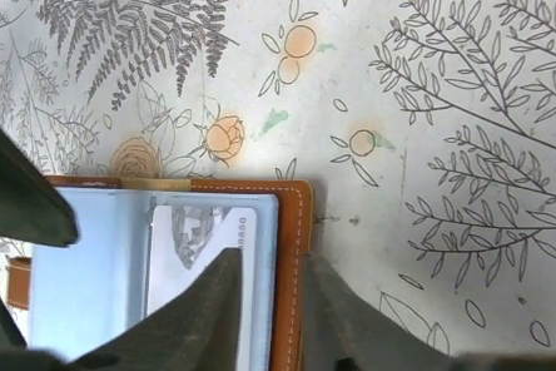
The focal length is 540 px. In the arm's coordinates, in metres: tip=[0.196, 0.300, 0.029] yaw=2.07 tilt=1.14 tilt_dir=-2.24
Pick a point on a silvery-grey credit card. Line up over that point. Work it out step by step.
Silvery-grey credit card: at (203, 237)
Spot straight below the gripper: (320, 263)
Error right in the image: about -0.043 m
Error up in the image: about 0.010 m
Image right, in the arm's axes = (cos(yaw), sin(yaw)) = (cos(2.07), sin(2.07)) = (-0.479, 0.878)
Image up, in the arm's axes = (-sin(yaw), cos(yaw)) = (-0.878, -0.479)
Move = error right * image right + error up * image up = -0.043 * (-0.479, 0.878) + 0.010 * (-0.878, -0.479) = (0.012, -0.043) m
Target = tip + move = (0.196, 0.300) + (0.012, -0.043) = (0.208, 0.257) m
Length of the move = sqrt(0.012^2 + (-0.043)^2) = 0.045 m
Lined up before moving (within 0.02 m)? 0.045 >= 0.02, so no
